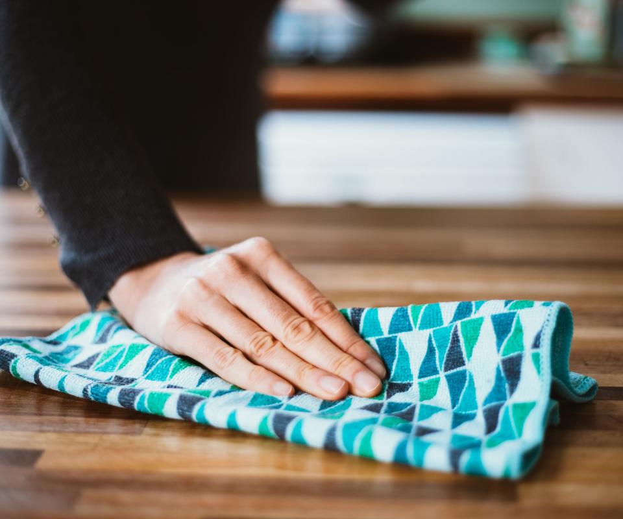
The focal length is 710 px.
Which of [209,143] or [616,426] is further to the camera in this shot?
[209,143]

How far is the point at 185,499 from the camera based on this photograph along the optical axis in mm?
337

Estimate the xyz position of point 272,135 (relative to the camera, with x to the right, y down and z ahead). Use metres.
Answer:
(-0.15, -0.47, 2.67)

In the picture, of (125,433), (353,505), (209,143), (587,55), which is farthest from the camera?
(587,55)

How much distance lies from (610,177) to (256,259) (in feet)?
5.57

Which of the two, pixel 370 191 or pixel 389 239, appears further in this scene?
pixel 370 191

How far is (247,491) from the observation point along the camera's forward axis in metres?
0.35

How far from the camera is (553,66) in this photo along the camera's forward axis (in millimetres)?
2504

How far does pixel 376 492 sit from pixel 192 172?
3.05ft

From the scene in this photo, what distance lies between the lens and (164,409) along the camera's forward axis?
409 millimetres

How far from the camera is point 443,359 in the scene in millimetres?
436

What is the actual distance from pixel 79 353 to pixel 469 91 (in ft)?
6.25

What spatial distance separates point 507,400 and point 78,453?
0.77 ft

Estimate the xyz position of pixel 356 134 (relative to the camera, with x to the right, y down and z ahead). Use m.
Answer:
(0.17, -0.46, 2.63)

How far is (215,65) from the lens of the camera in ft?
3.87

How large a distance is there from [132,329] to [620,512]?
0.36 metres

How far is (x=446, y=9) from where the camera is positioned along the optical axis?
143 inches

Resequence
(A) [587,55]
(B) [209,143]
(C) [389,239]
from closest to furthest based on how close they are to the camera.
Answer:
(C) [389,239], (B) [209,143], (A) [587,55]

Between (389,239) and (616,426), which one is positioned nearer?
(616,426)

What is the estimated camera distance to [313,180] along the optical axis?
8.77 ft

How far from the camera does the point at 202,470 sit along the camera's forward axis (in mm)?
364

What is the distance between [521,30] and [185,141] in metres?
2.88

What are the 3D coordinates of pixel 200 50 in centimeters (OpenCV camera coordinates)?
(-18, -34, 117)
